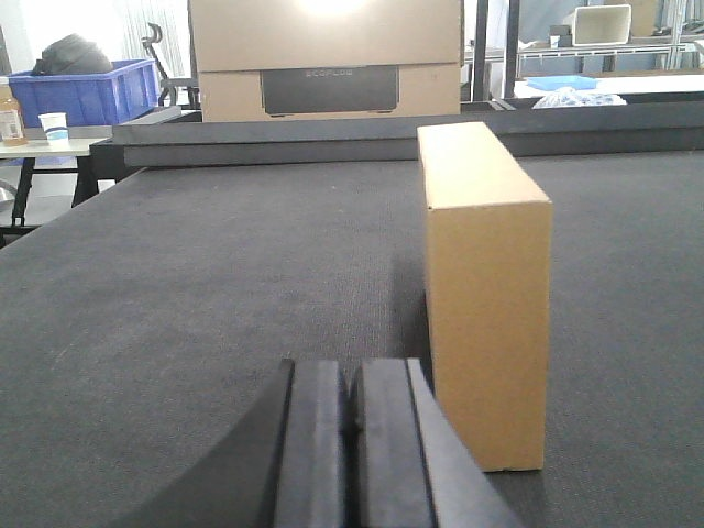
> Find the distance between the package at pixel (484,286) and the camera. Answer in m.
0.246
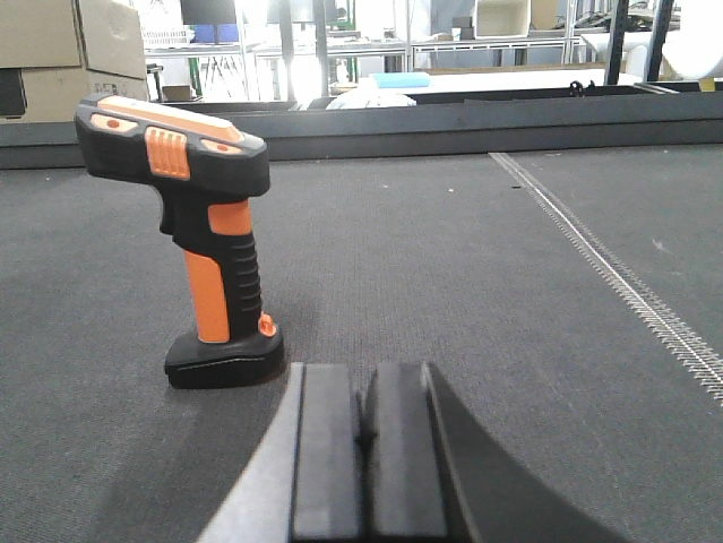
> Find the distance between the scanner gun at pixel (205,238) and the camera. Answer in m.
0.342
